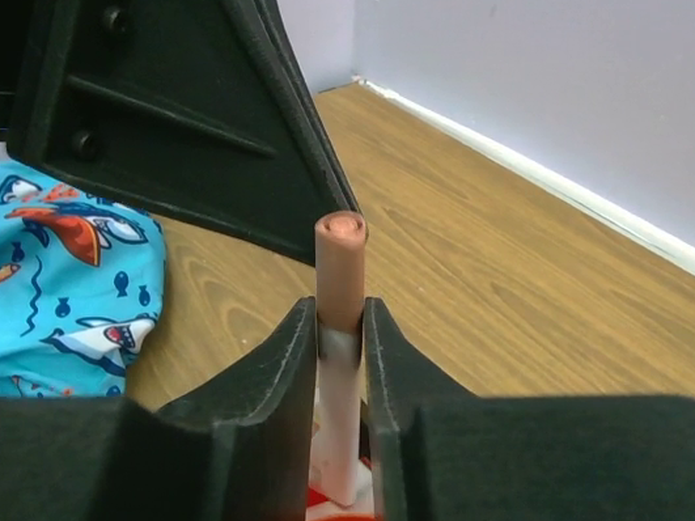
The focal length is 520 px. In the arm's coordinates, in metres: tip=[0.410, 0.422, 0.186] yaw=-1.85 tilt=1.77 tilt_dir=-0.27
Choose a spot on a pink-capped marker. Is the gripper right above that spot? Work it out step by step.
Pink-capped marker: at (340, 253)
Where the gripper would land: (339, 310)
Offset right in the picture ≈ -0.001 m
Offset up in the picture ≈ -0.005 m (measured in the arm's xy plane; from this camera angle, the point appears above the landing spot)
Picture right, in the arm's axes = (cos(yaw), sin(yaw)) = (cos(-1.85), sin(-1.85)) = (-0.276, -0.961)
Picture up, in the arm's axes = (-sin(yaw), cos(yaw)) = (0.961, -0.276)
Move = offset right × picture right + offset up × picture up = -0.001 × (-0.276, -0.961) + (-0.005) × (0.961, -0.276) = (-0.005, 0.002) m
Target = tip + move = (0.410, 0.422) + (-0.005, 0.002) = (0.405, 0.424) m
Length of the move = √((-0.005)² + 0.002²) = 0.005 m
Lined up (within 0.02 m)? 0.005 < 0.02, so yes
